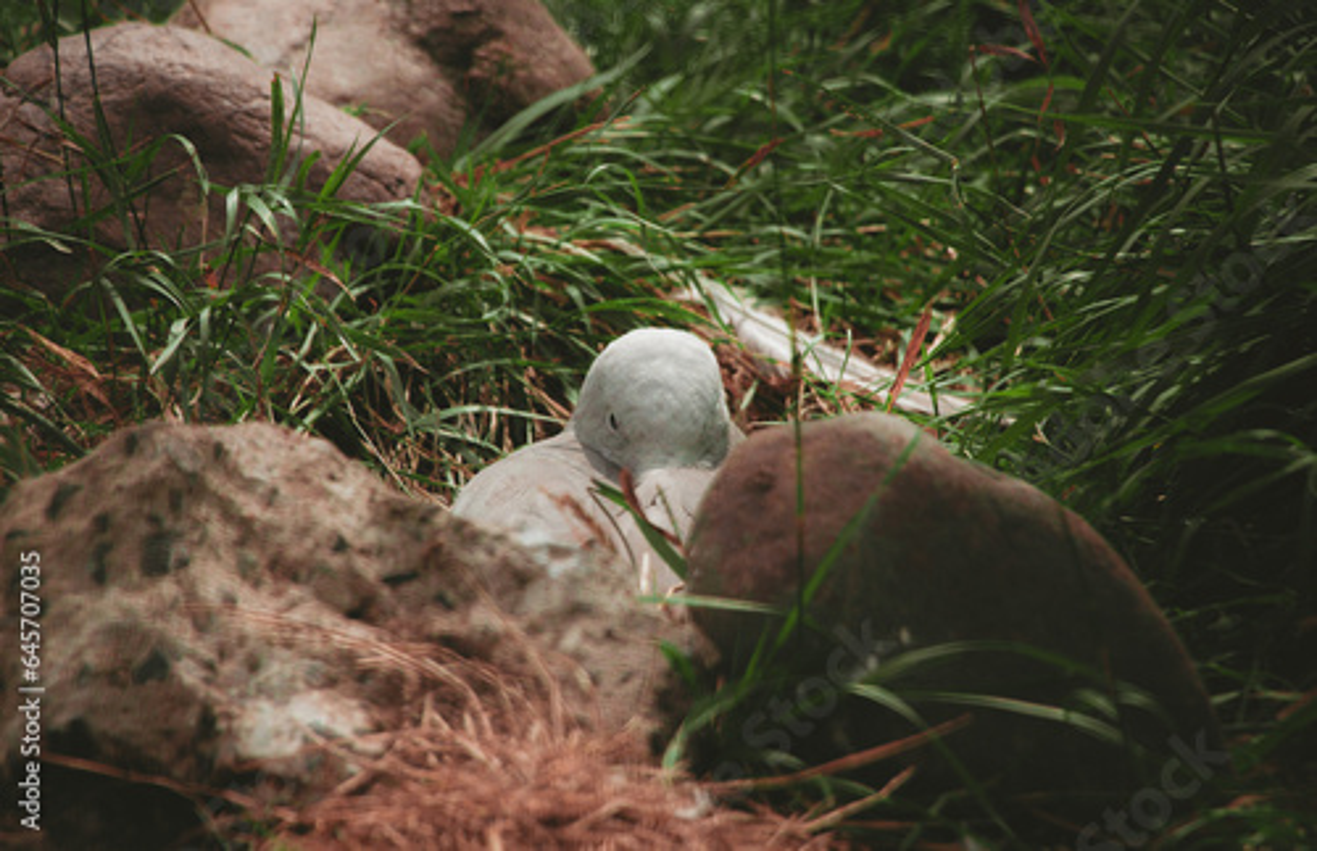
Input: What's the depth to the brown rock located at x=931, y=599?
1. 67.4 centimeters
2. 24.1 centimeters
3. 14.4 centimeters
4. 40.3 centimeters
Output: 1
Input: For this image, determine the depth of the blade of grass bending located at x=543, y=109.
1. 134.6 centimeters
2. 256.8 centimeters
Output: 1
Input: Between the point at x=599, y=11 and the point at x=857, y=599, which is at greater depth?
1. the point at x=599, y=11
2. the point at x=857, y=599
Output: 1
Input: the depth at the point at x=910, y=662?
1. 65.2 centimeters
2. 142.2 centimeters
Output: 1
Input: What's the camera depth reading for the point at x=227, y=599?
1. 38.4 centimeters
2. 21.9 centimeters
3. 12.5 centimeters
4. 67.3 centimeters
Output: 4
